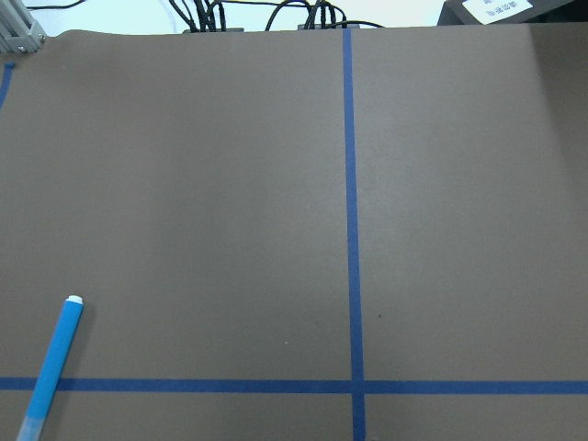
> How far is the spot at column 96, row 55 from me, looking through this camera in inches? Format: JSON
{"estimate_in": 20.0}
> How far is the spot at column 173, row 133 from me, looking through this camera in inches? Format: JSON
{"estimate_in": 18.0}
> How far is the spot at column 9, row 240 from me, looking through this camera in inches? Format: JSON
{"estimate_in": 16.2}
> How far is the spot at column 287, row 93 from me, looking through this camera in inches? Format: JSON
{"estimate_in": 18.7}
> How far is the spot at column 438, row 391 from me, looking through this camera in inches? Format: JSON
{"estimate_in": 13.5}
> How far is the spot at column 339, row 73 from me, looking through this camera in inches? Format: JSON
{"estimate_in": 19.1}
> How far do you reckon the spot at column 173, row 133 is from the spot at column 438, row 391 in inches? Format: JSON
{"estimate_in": 14.1}
